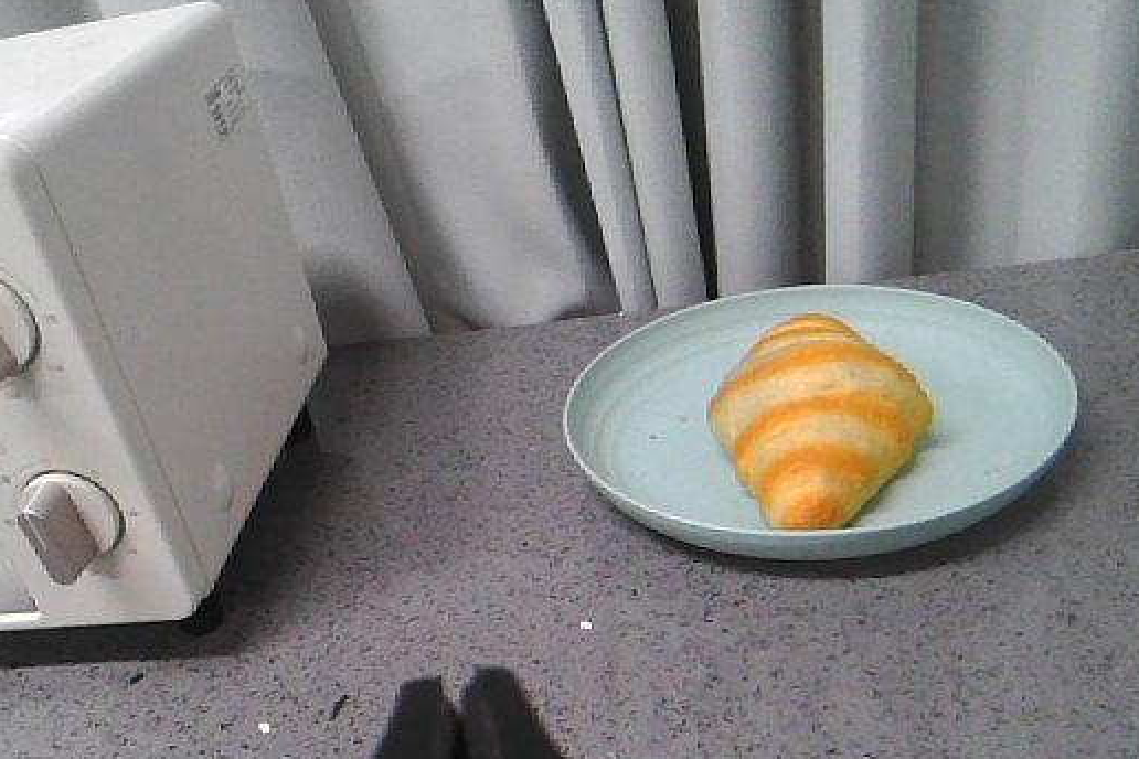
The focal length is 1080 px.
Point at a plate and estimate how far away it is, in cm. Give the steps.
Pixel: (1001, 387)
Edges: (563, 422), (1073, 422)
Span in the image = 1073 - 563 = 510 px
Actual span: about 19.5 cm
Depth = focal length * actual span / span in the image = 1080 * 19.5 / 510 = 41.3 cm
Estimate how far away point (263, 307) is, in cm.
47.9
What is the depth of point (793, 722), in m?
0.343
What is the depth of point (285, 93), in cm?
56.8
